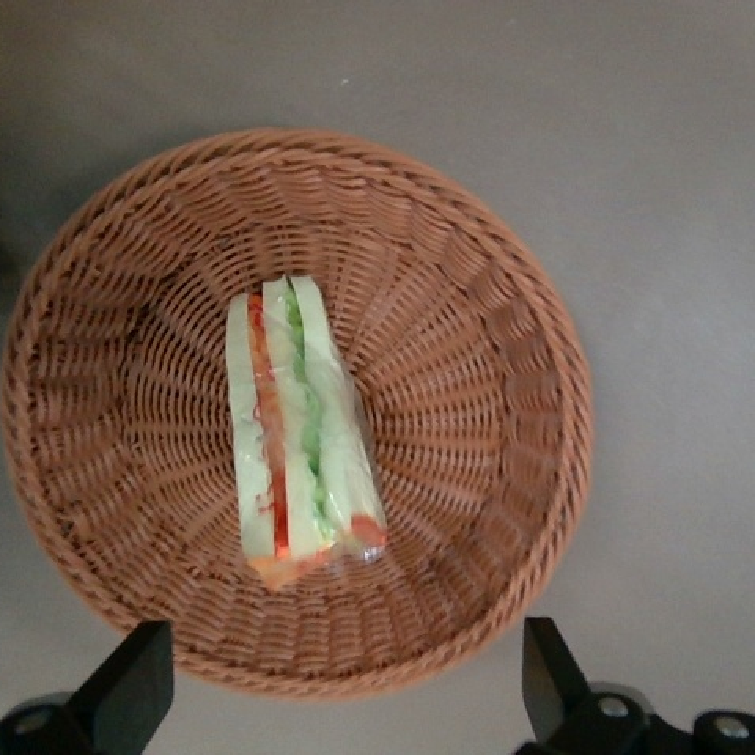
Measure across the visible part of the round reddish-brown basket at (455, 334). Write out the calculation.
Actual size ≈ 28.8 cm
Opposite edges: (42, 257), (553, 568)
Size in pixels = √((553 − 42)² + (568 − 257)²) = 598 px
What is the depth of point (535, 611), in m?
0.378
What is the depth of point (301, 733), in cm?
39.9
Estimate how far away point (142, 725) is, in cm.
12.5
